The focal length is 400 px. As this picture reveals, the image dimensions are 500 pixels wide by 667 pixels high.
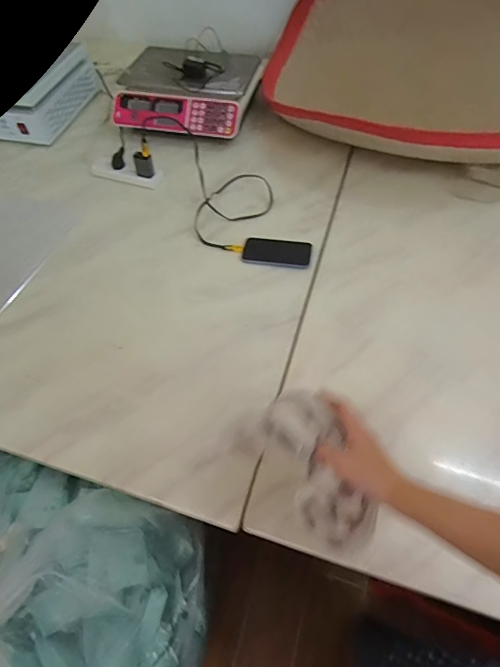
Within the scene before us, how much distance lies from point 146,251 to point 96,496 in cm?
50.7

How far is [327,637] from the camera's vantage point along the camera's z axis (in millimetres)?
1170

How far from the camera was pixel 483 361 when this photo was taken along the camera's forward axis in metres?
0.731

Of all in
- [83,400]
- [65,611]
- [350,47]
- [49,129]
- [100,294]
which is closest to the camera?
[65,611]

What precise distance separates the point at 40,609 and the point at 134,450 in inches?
9.35

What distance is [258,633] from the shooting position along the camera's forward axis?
3.740ft

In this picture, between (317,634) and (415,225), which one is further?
(317,634)

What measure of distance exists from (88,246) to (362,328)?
62.3cm

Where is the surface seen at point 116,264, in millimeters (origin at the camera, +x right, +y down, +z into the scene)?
(-288, -148, 869)

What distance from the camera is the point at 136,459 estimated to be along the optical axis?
0.637 meters

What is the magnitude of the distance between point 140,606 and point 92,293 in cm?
56.5

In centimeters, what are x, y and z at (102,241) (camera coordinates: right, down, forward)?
(-33.5, -21.0, 91.6)

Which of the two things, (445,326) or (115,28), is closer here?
(445,326)

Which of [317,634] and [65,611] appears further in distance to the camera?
[317,634]

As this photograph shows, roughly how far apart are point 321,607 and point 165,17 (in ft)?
6.549

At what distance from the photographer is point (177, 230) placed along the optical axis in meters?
0.922

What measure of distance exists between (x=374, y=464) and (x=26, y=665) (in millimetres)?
546

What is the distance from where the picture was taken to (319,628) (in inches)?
46.27

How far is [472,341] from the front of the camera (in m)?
0.748

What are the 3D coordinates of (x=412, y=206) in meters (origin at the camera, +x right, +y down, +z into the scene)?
(0.374, -0.293, 0.929)

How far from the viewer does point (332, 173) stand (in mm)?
1048

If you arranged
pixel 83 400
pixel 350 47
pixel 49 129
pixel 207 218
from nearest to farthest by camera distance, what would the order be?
pixel 83 400, pixel 207 218, pixel 49 129, pixel 350 47

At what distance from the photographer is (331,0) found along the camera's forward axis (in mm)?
1179
